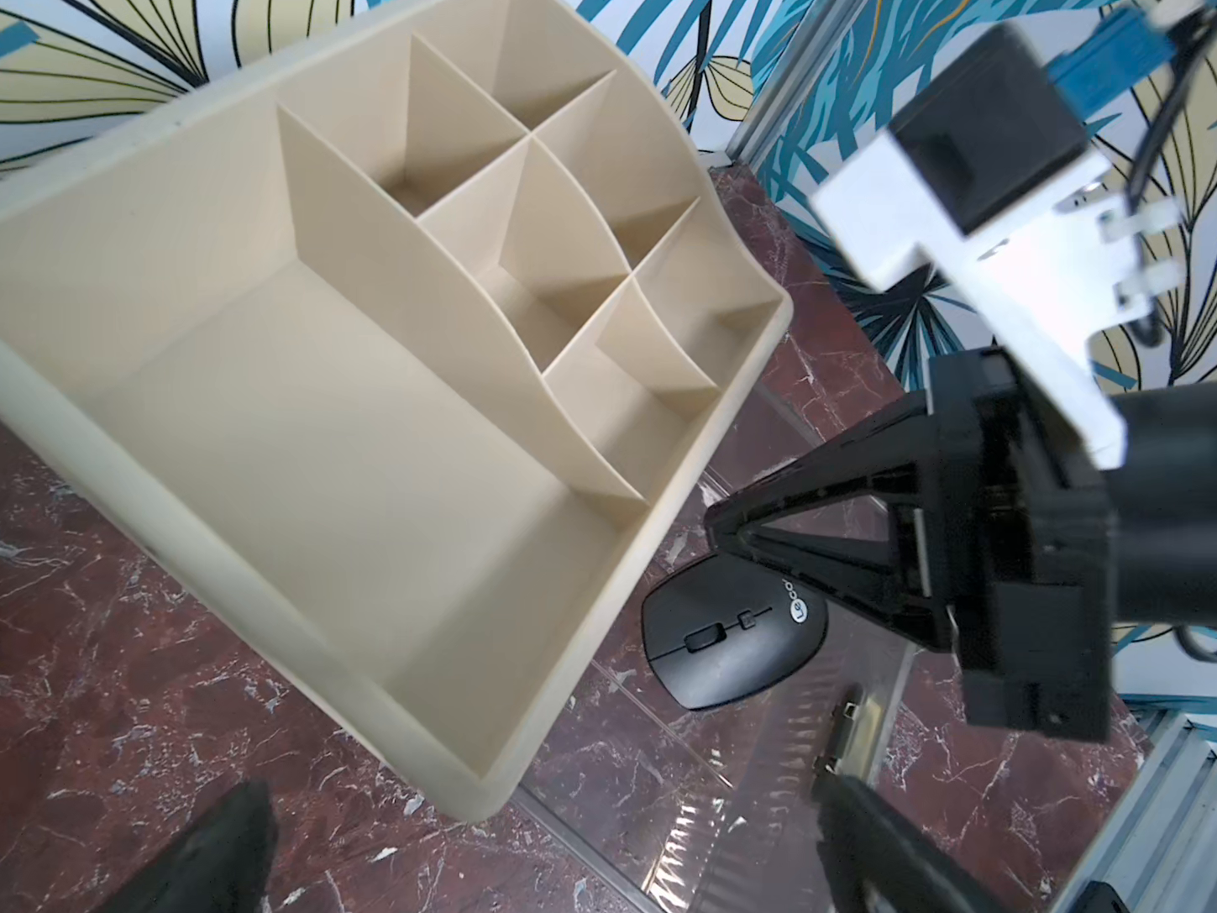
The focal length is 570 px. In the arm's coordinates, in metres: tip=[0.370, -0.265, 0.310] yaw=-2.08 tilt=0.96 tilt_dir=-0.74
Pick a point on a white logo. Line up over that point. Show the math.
White logo: pixel (796, 611)
Going straight down, the gripper lands at: (495, 795)
Gap right in the picture ≈ 0.145 m
Gap up in the picture ≈ 0.064 m
Picture right, in the arm's axes = (cos(yaw), sin(yaw)) = (cos(-2.08), sin(-2.08)) = (-0.487, -0.873)
Picture up, in the arm's axes = (-sin(yaw), cos(yaw)) = (0.873, -0.487)
Move = gap right × picture right + gap up × picture up = 0.145 × (-0.487, -0.873) + 0.064 × (0.873, -0.487) = (-0.015, -0.158) m
Target = tip + move = (0.370, -0.265) + (-0.015, -0.158) = (0.355, -0.423) m
Length of the move = √((-0.015)² + (-0.158)²) = 0.159 m
Lined up to begin with (within 0.02 m)? 0.159 ≥ 0.02, so no
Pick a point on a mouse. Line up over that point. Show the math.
Mouse: pixel (717, 648)
Going straight down, the gripper lands at: (495, 795)
Gap right in the picture ≈ 0.109 m
Gap up in the picture ≈ 0.049 m
Picture right, in the arm's axes = (cos(yaw), sin(yaw)) = (cos(-2.08), sin(-2.08)) = (-0.487, -0.873)
Picture up, in the arm's axes = (-sin(yaw), cos(yaw)) = (0.873, -0.487)
Move = gap right × picture right + gap up × picture up = 0.109 × (-0.487, -0.873) + 0.049 × (0.873, -0.487) = (-0.010, -0.119) m
Target = tip + move = (0.370, -0.265) + (-0.010, -0.119) = (0.360, -0.384) m
Length of the move = √((-0.010)² + (-0.119)²) = 0.119 m
Lined up to begin with (within 0.02 m)? 0.119 ≥ 0.02, so no
